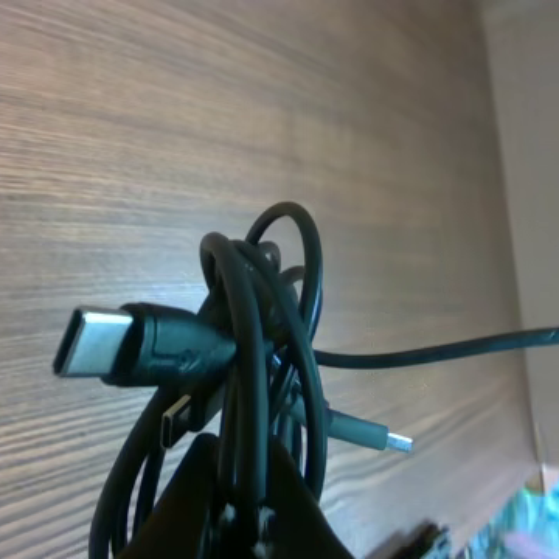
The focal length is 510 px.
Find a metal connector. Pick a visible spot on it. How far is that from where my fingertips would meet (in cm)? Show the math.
Where the fingertips would meet: pixel (236, 459), depth ~ 9.5 cm
Metal connector: pixel (97, 331), depth ~ 8.3 cm
Forward = object depth - fingertip depth = 8.3 - 9.5 = -1.2 cm
Right of the fingertips ~ -2.3 cm
Down from the fingertips ~ -2.5 cm
Distance = sqrt(forward**2 + right**2 + down**2) = sqrt((-1.2)**2 + (-2.3)**2 + (-2.5)**2) = 3.6 cm
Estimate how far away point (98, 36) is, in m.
0.33
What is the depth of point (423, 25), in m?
0.69
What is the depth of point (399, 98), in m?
0.62
